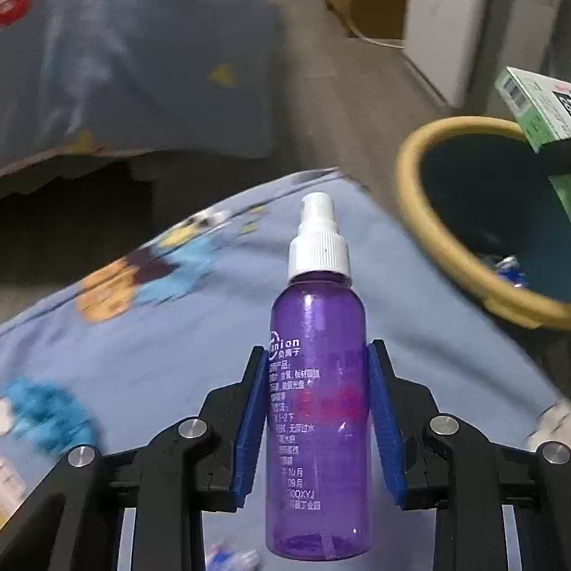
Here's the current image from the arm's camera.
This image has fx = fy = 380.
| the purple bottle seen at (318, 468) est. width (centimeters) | 2.8 |
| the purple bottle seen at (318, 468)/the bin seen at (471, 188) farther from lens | bin |
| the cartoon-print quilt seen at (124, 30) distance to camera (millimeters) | 338 |
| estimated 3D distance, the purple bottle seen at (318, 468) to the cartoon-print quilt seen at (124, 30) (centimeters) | 47.0 |
